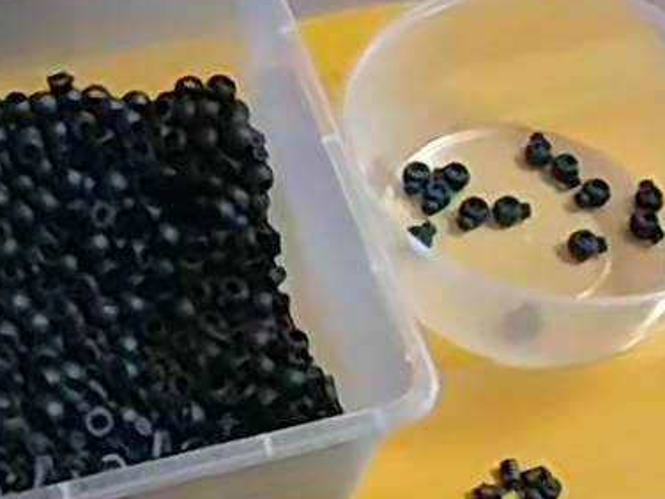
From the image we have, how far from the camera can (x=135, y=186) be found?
61.6 cm

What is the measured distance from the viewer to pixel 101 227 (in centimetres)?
60.7

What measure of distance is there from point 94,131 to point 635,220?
320 mm

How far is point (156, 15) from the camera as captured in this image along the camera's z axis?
63.8 centimetres

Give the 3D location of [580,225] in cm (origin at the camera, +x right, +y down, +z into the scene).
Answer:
(14.9, -1.4, 67.3)

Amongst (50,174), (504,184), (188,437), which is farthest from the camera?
(504,184)

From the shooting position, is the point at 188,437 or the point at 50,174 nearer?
the point at 188,437

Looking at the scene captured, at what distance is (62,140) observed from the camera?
618 millimetres

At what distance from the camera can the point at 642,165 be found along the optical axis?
694 millimetres

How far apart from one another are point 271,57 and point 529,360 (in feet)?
0.71

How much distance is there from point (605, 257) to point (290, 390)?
0.713 feet

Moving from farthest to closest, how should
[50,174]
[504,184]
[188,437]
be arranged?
[504,184] > [50,174] > [188,437]

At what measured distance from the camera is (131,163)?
2.033ft

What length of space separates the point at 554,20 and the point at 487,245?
0.15m

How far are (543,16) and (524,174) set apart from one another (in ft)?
0.32

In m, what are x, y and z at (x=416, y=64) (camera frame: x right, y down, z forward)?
(0.054, -0.118, 0.719)

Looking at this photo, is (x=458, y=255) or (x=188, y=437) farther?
(x=458, y=255)

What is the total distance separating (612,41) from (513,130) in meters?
0.08

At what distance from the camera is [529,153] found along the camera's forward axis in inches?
27.75

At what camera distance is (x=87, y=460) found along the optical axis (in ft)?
1.70

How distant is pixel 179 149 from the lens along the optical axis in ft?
2.06

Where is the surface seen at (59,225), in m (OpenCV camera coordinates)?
(-0.146, -0.013, 0.601)
